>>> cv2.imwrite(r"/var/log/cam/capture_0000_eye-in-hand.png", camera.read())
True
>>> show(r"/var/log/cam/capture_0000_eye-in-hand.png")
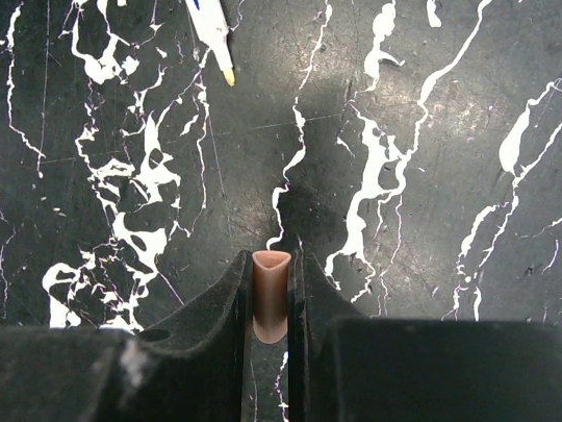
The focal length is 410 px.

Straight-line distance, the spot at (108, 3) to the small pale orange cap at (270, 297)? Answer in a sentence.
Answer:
That's roughly 14.3 cm.
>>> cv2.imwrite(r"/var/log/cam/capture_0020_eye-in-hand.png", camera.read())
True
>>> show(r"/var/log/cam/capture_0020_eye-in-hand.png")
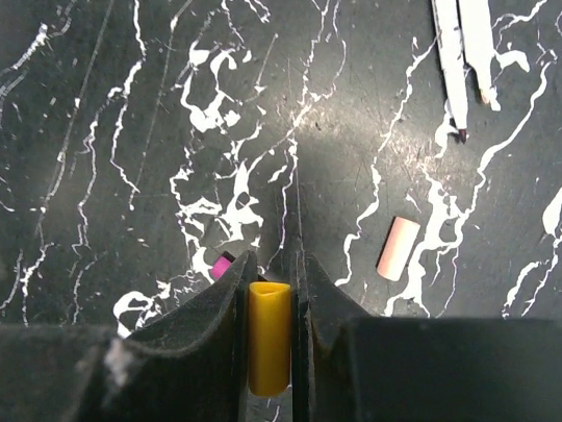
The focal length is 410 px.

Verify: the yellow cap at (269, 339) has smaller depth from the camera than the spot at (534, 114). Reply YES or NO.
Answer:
YES
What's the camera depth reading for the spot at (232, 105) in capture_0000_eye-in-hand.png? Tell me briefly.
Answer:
About 18.0 cm.
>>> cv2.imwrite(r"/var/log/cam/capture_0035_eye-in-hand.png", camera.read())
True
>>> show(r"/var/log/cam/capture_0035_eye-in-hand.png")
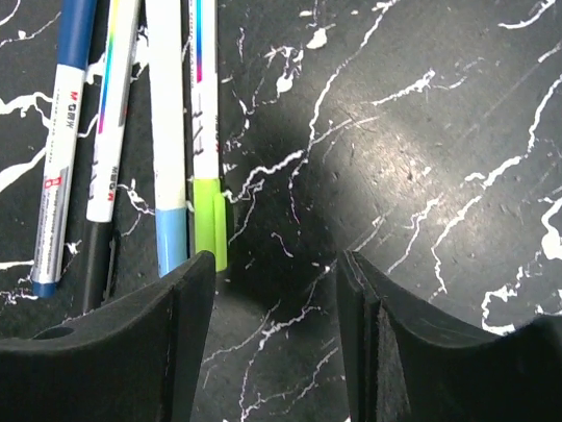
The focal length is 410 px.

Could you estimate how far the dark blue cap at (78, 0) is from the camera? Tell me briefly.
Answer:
16.1 cm from the camera.
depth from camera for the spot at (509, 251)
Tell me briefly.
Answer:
Somewhere near 17.0 cm.
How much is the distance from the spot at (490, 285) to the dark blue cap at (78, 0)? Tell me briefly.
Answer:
Roughly 20.5 cm.
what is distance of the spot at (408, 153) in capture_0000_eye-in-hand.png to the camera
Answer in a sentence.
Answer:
It's 17.7 cm away.
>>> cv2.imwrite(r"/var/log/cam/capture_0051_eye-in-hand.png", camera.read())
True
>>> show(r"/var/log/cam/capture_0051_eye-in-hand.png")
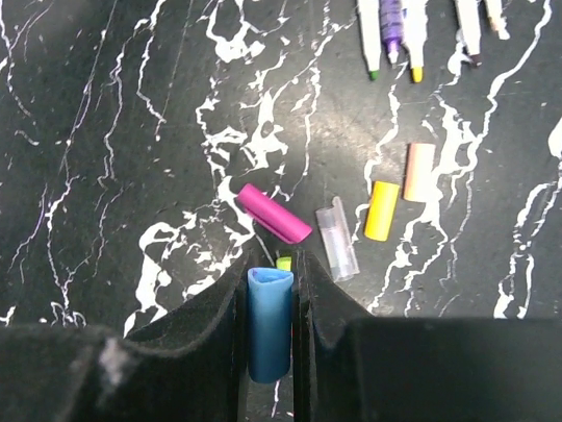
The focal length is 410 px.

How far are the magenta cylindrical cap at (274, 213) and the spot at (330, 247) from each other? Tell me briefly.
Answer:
Somewhere around 3.5 cm.
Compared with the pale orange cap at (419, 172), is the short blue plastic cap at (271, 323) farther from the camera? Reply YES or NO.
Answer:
NO
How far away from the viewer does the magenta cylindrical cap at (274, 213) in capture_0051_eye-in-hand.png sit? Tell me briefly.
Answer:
21.2 cm, roughly.
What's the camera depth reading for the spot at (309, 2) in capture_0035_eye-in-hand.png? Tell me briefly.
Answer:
Roughly 16.2 cm from the viewpoint.
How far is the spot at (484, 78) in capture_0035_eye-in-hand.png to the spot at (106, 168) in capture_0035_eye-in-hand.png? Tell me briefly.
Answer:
15.8 cm or so.
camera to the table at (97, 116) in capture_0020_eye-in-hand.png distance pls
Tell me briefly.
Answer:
Estimated at 21.0 cm.
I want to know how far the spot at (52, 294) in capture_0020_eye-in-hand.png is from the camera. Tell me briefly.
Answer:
Depth: 22.5 cm.
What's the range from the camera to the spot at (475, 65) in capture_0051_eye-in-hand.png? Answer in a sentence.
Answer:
It's 21.0 cm away.
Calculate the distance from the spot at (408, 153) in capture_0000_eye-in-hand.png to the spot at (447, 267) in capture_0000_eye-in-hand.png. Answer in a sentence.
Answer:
It comes to 5.7 cm.
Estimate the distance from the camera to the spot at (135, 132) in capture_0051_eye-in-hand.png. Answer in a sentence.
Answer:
The spot at (135, 132) in capture_0051_eye-in-hand.png sits about 22.0 cm away.
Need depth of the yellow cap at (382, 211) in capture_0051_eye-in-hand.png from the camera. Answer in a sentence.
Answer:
Its depth is about 21.4 cm.
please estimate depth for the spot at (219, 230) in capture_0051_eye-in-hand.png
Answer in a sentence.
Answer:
The spot at (219, 230) in capture_0051_eye-in-hand.png sits about 22.5 cm away.
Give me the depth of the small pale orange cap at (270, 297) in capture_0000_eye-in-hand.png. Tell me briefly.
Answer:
12.3 cm from the camera.
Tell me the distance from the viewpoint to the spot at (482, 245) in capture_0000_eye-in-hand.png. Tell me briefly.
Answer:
18.4 cm.
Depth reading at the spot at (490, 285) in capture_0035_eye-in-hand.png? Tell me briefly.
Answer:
Roughly 17.3 cm.
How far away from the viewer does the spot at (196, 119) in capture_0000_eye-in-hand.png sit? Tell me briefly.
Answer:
18.4 cm.
